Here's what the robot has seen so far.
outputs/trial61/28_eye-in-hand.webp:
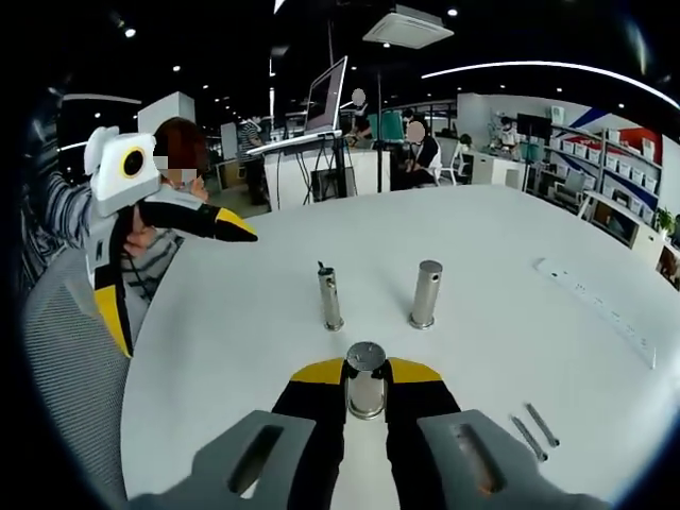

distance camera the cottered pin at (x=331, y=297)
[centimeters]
18.4 cm
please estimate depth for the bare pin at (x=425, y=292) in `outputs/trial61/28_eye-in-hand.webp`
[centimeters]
18.1 cm
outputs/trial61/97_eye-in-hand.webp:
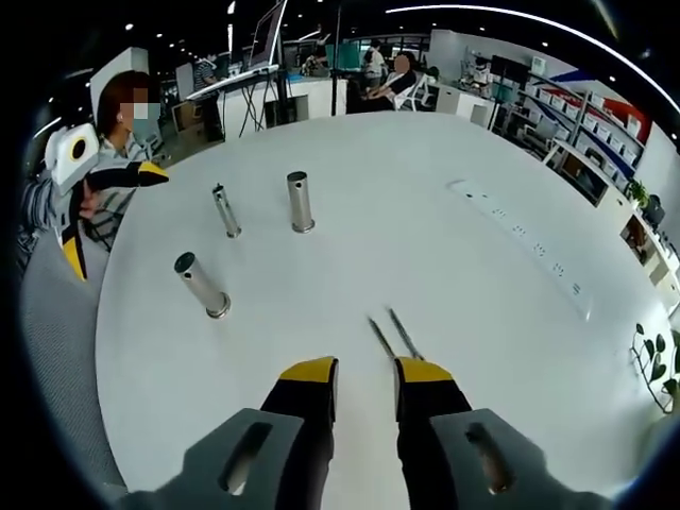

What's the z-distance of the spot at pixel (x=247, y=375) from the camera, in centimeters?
14.0 cm
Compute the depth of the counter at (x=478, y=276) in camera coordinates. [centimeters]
20.6 cm
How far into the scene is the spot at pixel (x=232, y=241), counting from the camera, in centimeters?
22.7 cm
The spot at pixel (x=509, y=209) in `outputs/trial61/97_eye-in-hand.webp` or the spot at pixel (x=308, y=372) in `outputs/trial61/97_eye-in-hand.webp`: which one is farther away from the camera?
the spot at pixel (x=509, y=209) in `outputs/trial61/97_eye-in-hand.webp`
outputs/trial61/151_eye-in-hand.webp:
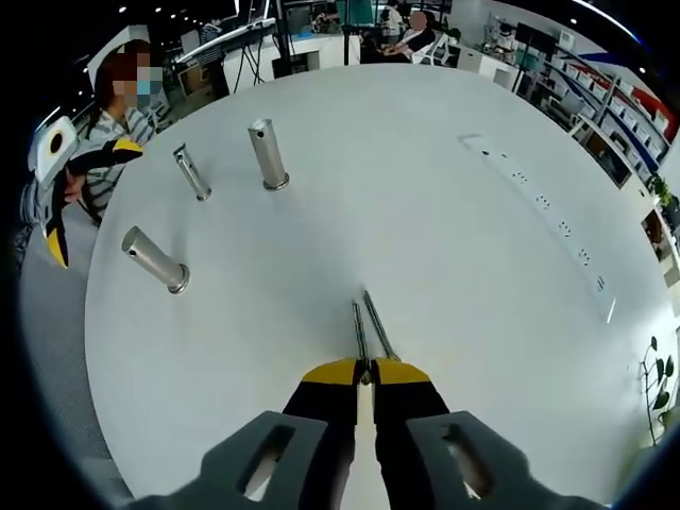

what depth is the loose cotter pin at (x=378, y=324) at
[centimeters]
13.3 cm
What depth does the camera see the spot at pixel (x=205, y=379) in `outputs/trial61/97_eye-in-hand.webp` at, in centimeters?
13.1 cm
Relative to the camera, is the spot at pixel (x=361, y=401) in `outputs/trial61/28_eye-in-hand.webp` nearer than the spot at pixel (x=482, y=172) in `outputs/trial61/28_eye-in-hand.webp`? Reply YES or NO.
YES
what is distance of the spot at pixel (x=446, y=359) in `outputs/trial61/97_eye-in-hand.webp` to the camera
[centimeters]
15.3 cm
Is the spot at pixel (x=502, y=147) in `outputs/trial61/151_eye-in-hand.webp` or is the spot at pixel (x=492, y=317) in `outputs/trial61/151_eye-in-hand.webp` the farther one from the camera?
the spot at pixel (x=502, y=147) in `outputs/trial61/151_eye-in-hand.webp`
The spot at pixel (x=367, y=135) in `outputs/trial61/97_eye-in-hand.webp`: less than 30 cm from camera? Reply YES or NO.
NO
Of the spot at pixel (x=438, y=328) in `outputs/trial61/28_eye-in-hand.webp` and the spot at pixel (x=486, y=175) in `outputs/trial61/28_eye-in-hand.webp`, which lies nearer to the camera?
the spot at pixel (x=438, y=328) in `outputs/trial61/28_eye-in-hand.webp`
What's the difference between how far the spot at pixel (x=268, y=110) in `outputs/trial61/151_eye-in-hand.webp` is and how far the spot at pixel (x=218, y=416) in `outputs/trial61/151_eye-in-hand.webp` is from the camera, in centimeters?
18.9 cm
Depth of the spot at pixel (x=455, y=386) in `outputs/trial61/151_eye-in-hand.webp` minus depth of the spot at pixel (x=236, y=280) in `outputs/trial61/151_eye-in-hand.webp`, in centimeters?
-3.5 cm
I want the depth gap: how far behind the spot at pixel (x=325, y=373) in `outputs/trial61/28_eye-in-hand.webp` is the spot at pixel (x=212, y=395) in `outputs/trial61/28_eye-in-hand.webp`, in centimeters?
4.5 cm
